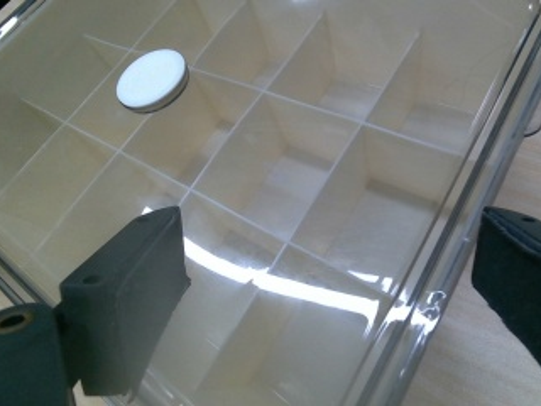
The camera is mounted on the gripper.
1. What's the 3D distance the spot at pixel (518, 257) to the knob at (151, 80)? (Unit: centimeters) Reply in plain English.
The actual distance between the spot at pixel (518, 257) and the knob at (151, 80) is close to 16 centimeters.
